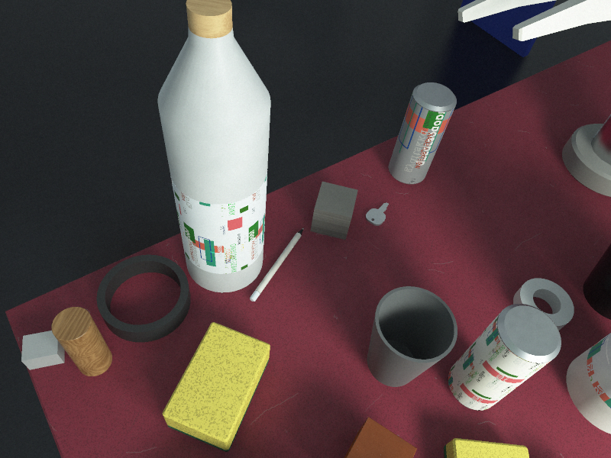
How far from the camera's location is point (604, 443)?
1.606ft

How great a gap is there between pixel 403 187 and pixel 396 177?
0.017 meters

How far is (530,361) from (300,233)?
296 mm

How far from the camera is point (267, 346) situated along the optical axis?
476 millimetres

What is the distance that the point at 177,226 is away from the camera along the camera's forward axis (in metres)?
1.370

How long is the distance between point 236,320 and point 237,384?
0.297 ft

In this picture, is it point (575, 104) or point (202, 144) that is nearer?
point (202, 144)

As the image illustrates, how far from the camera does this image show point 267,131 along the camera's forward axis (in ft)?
1.324

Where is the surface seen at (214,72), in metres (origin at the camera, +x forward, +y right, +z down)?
(0.344, -0.064, -0.109)

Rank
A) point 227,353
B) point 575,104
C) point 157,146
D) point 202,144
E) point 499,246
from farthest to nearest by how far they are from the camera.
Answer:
point 157,146, point 575,104, point 499,246, point 227,353, point 202,144

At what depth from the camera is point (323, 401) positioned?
0.487m

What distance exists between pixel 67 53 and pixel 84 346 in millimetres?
1675

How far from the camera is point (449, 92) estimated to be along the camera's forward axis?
0.587 meters

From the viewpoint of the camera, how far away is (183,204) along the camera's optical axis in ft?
1.449

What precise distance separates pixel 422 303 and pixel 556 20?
0.268m

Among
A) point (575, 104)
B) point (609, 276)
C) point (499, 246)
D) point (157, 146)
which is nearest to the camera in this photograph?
point (609, 276)

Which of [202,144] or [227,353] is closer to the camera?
[202,144]

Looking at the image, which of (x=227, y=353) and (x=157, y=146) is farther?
(x=157, y=146)

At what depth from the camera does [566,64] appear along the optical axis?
2.929 ft

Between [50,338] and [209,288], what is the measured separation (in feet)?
0.529

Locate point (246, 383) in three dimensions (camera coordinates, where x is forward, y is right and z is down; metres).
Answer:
(0.453, -0.054, 0.142)

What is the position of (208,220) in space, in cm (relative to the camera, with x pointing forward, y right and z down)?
(44.5, -8.7, -0.7)

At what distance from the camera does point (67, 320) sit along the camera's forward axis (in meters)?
0.424
